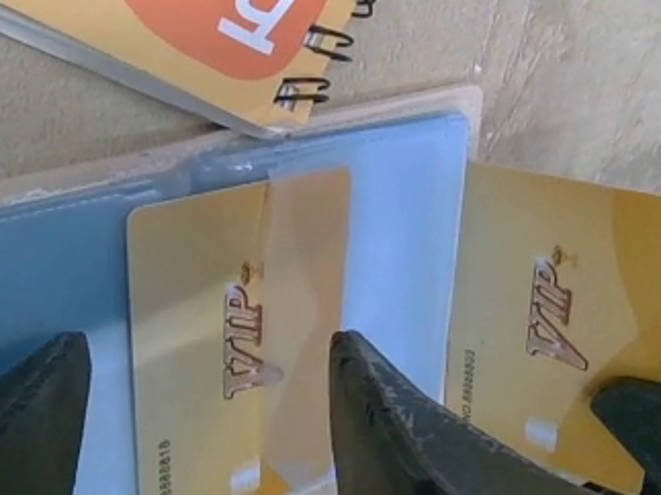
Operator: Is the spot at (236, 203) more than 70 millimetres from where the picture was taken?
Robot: yes
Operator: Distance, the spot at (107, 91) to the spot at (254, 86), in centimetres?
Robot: 3 centimetres
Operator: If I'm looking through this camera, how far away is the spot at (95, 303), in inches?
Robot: 6 inches
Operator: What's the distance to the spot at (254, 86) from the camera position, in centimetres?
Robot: 15 centimetres
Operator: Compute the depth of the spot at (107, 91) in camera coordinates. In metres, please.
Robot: 0.15 metres
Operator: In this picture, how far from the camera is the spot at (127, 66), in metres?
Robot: 0.14 metres
